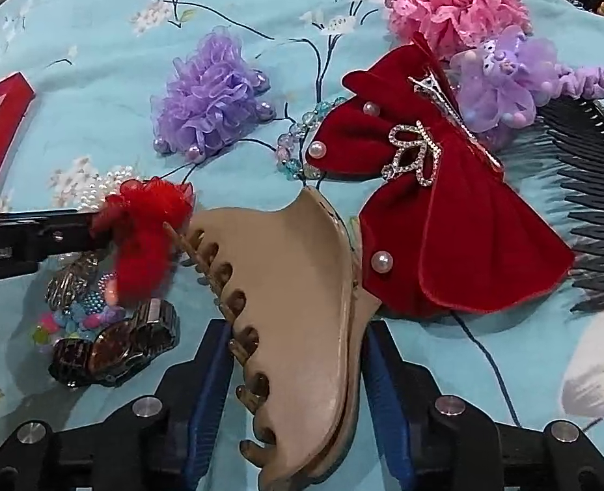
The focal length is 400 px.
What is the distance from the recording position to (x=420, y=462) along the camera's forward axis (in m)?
0.068

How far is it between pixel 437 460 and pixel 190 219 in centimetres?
14.8

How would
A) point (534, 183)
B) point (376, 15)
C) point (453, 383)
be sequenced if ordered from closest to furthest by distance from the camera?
point (453, 383)
point (534, 183)
point (376, 15)

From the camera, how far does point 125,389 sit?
0.499ft

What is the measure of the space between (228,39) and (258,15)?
0.074 m

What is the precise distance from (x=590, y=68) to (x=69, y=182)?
29.1 cm

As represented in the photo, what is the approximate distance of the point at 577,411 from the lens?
0.093m

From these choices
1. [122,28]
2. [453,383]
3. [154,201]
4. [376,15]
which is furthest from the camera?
[122,28]

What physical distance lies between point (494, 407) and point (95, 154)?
0.871 ft

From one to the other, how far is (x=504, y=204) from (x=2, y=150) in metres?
0.348

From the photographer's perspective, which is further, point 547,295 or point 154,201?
point 154,201

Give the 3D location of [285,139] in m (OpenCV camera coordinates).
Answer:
(-0.008, -0.053, 0.195)

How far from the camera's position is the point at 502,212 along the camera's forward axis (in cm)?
12.4

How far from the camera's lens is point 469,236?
122 millimetres

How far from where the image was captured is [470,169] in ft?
0.424

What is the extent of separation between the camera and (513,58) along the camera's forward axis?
0.392 ft

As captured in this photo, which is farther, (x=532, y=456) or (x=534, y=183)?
(x=534, y=183)

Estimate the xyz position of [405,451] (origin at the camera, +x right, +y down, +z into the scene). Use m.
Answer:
(0.021, 0.041, 0.071)

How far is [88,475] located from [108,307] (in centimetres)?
12.3

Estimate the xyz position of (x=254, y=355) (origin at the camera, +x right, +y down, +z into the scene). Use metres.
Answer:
(-0.013, 0.030, 0.108)

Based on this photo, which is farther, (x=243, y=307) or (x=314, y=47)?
(x=314, y=47)

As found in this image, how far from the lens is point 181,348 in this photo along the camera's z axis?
0.155 meters

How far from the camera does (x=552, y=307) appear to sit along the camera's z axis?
0.116m
